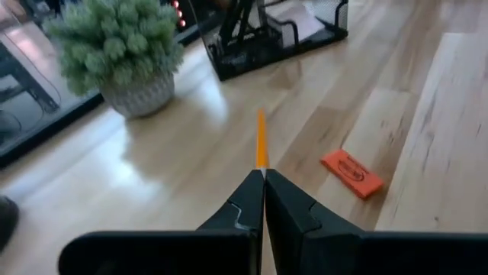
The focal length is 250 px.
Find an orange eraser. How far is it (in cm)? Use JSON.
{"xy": [360, 179], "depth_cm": 18.7}
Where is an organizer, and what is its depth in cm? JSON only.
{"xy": [267, 30], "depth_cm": 36.6}
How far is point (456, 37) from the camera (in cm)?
31.2
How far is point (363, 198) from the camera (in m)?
0.18
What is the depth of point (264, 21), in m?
0.37
